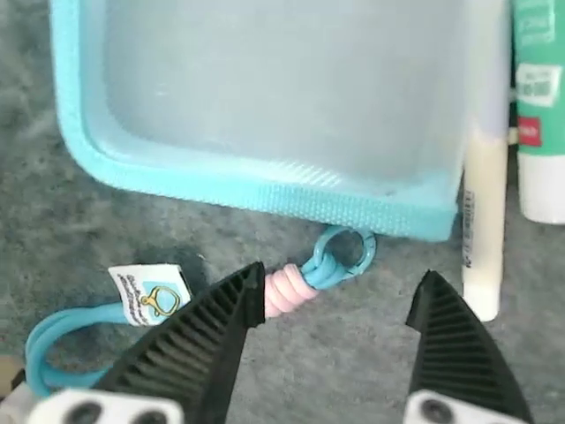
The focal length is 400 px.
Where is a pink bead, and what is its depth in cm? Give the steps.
Location: (287, 291)
Opposite edges: (273, 273), (294, 308)
Size in pixels = sqrt((294 - 273)^2 + (308 - 273)^2) = 41 px
Real size: about 1.6 cm
Distance from the camera = focal length * real size / size in pixels = 400 * 1.6 / 41 = 15.6 cm
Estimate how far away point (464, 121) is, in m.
0.13
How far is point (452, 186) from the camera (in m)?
0.14
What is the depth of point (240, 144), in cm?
14.3
